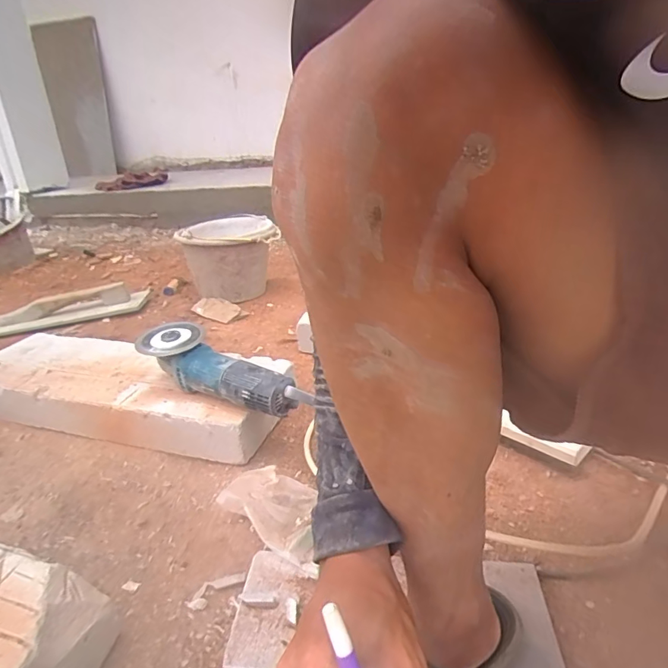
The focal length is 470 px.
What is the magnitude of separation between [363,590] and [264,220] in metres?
1.279

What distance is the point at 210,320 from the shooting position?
1260 mm

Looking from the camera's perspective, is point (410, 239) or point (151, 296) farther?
point (151, 296)

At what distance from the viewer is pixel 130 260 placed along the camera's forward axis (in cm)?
203.7

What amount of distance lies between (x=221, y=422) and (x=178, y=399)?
0.337 feet

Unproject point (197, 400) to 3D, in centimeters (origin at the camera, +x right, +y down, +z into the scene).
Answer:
(-20.8, 10.2, 70.9)

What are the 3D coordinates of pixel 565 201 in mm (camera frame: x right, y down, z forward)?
(92, -53, 185)

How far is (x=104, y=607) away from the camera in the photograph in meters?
0.445

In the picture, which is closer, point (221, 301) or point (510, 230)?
point (510, 230)

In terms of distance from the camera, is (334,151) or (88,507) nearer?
(334,151)

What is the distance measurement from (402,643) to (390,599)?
2.3cm

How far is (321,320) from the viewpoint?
0.775 feet

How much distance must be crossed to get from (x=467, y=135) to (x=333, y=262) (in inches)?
2.81

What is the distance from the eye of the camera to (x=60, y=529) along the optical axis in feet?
1.998

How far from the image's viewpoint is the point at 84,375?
0.826 meters

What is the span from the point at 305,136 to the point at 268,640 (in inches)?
18.26

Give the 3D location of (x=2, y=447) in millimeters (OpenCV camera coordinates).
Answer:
(-559, 192, 788)

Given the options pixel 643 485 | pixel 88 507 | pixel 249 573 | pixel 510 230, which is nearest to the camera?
pixel 510 230

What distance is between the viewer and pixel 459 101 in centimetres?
16.0

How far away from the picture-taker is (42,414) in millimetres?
780

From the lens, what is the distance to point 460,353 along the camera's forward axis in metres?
0.220

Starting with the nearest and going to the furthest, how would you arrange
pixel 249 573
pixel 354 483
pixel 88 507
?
pixel 354 483 → pixel 249 573 → pixel 88 507

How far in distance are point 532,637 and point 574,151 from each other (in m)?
0.449
